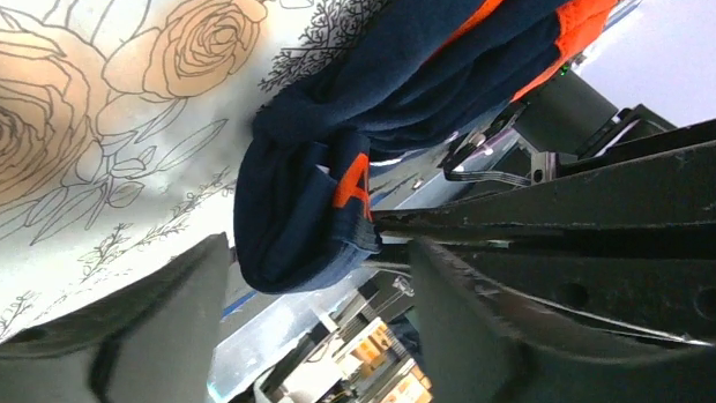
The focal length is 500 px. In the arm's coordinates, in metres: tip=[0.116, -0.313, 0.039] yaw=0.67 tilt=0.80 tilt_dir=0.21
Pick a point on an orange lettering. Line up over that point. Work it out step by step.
Orange lettering: pixel (351, 188)
Where the gripper would land: (252, 176)
Gap right in the image ≈ 0.013 m
Gap up in the image ≈ 0.024 m, after correcting for the viewing angle (in raw pixels, the point is below the landing spot)
Image right, in the arm's axes = (cos(yaw), sin(yaw)) = (cos(0.67), sin(0.67)) = (0.784, 0.621)
Image up, in the arm's axes = (-sin(yaw), cos(yaw)) = (-0.621, 0.784)
Move = gap right × image right + gap up × image up = 0.013 × (0.784, 0.621) + 0.024 × (-0.621, 0.784) = (-0.005, 0.027) m
New position = tip + move = (0.116, -0.313) + (-0.005, 0.027) = (0.111, -0.286) m
Length of the move = √((-0.005)² + 0.027²) = 0.027 m
Lined up before the move (within 0.02 m)? 0.027 ≥ 0.02, so no
